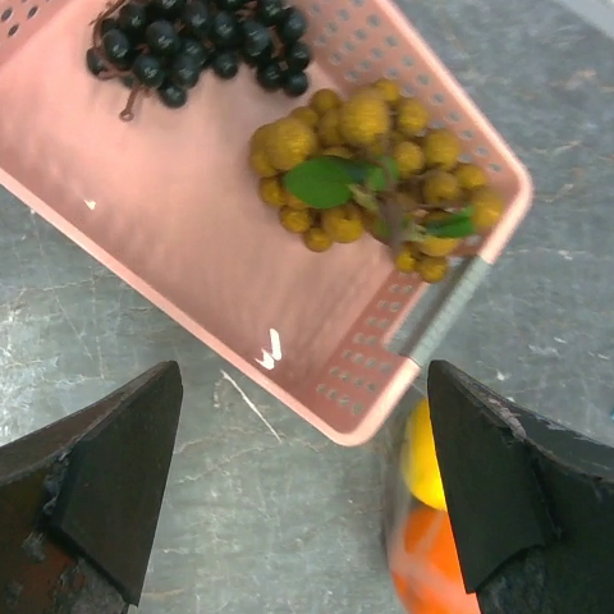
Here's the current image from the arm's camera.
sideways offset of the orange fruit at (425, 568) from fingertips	right 8.0 cm
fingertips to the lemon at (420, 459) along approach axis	5.5 cm
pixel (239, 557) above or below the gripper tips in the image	below
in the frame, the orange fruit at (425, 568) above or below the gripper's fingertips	below
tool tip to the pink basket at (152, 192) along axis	17.3 cm
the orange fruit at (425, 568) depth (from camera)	33.2 cm
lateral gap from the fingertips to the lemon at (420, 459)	right 7.8 cm
